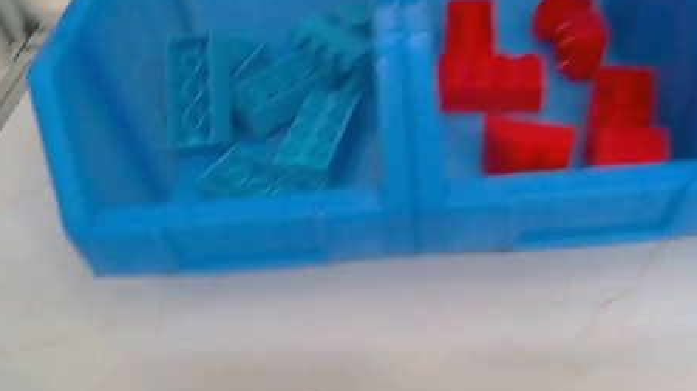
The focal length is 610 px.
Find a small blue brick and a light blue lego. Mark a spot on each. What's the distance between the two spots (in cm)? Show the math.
Small blue brick: at (269, 98), depth: about 36.5 cm
Light blue lego: at (198, 62), depth: about 35.6 cm
Gap in the image plane: about 4.5 cm
Depth gap = 36.5 - 35.6 = 0.9 cm
Total distance = sqrt(gap in the image plane^2 + depth gap^2) = sqrt(4.5^2 + 0.9^2) = 4.6 cm
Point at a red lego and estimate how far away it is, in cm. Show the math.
Location: (516, 144)
Edge pixels: (482, 145), (572, 145)
Span in the image = 572 - 482 = 90 px
Actual span: about 4.5 cm
Depth = focal length * actual span / span in the image = 610 * 4.5 / 90 = 30.5 cm
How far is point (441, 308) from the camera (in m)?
0.282
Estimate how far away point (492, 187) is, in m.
0.253
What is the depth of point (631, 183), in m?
0.247
